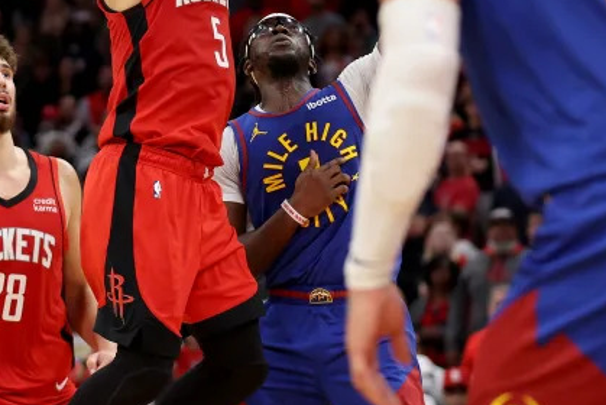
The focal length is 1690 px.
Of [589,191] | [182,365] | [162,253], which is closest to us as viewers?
[589,191]

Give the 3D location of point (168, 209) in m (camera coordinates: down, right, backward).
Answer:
(0.02, -0.43, -5.40)

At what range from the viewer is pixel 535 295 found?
3.00 meters

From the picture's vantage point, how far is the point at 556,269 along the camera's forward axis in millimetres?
2989

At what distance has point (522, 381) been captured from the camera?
297 cm

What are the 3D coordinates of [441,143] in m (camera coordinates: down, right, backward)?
(-0.11, 0.26, -3.11)

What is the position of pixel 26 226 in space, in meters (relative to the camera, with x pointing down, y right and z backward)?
(0.09, -1.01, -6.14)

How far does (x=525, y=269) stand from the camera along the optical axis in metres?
3.06

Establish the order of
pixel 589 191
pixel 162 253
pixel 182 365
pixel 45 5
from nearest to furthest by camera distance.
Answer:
pixel 589 191, pixel 162 253, pixel 182 365, pixel 45 5

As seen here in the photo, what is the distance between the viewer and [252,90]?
14529 millimetres

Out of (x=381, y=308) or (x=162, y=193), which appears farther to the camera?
(x=162, y=193)

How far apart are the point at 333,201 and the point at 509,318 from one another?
327 cm

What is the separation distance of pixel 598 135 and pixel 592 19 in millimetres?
209

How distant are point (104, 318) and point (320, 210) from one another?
111 centimetres

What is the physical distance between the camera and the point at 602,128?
2.98 m

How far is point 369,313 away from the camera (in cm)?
304

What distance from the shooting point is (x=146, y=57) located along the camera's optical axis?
5.47m

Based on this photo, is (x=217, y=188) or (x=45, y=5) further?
(x=45, y=5)

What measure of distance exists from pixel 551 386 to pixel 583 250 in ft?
0.80

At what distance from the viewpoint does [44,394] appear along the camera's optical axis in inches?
241

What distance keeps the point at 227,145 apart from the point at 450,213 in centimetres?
589

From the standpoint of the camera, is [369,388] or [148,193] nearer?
[369,388]

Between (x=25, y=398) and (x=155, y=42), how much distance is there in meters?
1.47
